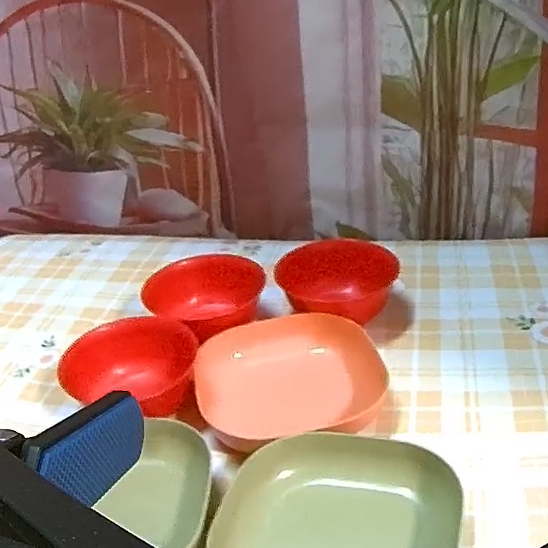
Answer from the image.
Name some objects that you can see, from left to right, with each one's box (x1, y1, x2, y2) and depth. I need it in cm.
1. red bowl: [56, 316, 198, 417]; 53.3 cm
2. red bowl: [141, 254, 266, 341]; 63.1 cm
3. orange bowl: [194, 313, 388, 452]; 52.5 cm
4. red bowl: [274, 239, 400, 324]; 64.6 cm

